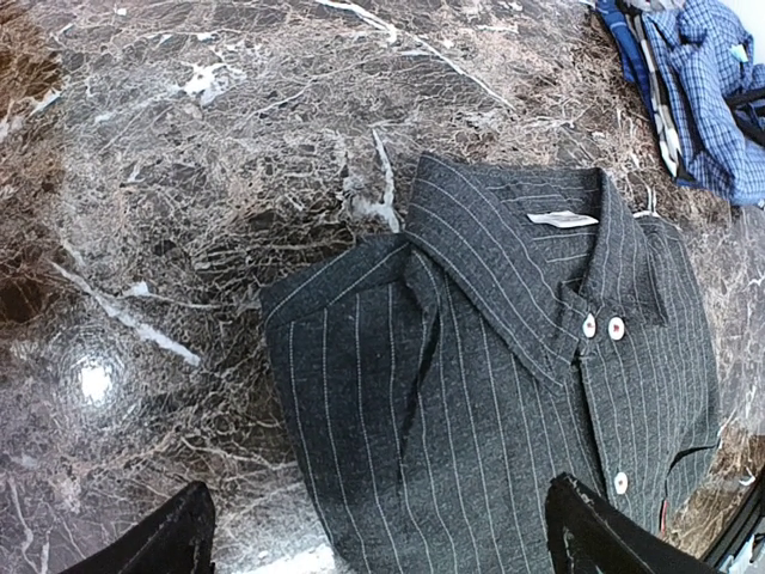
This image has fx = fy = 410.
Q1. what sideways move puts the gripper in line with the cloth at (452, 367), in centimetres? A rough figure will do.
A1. Right 3 cm

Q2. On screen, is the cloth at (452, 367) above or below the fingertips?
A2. Above

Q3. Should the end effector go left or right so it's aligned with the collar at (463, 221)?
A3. Right

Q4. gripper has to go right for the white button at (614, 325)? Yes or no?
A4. Yes

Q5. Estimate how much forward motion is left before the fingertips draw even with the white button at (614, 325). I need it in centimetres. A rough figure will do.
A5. ~10 cm

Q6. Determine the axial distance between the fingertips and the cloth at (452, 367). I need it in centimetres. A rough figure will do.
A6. ~6 cm

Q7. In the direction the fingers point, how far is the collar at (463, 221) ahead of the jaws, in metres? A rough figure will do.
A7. ~0.09 m

